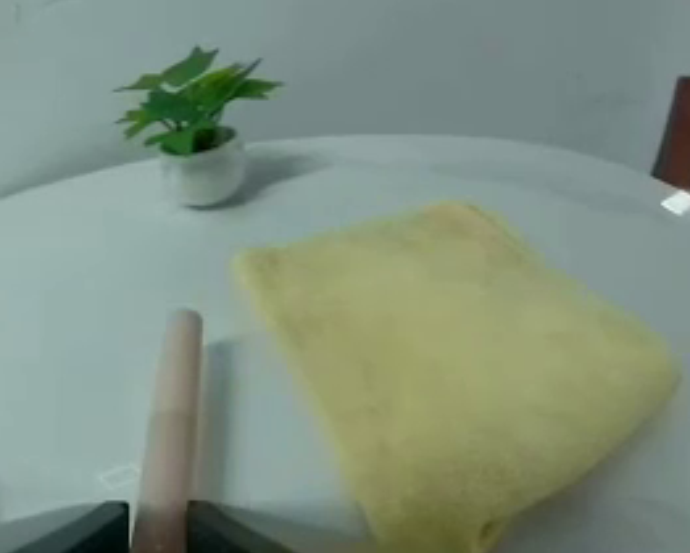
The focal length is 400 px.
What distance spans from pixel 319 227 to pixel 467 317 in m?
0.106

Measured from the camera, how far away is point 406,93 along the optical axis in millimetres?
540

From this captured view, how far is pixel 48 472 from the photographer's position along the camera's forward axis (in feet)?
0.361

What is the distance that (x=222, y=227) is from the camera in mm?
248

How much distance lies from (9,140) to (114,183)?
12.6cm

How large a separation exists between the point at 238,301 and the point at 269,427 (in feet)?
0.241

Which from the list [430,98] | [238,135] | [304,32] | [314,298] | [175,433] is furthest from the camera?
[430,98]

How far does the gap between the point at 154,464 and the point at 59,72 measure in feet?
1.210

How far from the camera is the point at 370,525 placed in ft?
0.364

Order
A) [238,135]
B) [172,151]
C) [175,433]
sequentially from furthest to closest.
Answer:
[238,135] > [172,151] > [175,433]

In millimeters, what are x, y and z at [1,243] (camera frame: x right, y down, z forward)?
(-256, -33, 228)

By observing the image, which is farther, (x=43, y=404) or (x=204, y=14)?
(x=204, y=14)

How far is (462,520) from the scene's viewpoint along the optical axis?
0.113m

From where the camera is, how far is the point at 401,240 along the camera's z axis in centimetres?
23.2

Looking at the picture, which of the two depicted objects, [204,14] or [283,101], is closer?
[204,14]

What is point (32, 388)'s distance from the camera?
137mm

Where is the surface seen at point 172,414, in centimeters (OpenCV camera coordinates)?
(-5.1, 4.4, 11.1)

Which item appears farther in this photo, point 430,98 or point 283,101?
point 430,98

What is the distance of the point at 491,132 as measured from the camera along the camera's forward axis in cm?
67.8

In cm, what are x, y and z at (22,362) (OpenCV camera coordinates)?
(-15.5, 4.1, 14.8)

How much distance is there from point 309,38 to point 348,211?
27.2 centimetres

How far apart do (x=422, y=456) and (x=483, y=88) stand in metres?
0.623

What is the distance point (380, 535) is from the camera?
0.108 metres
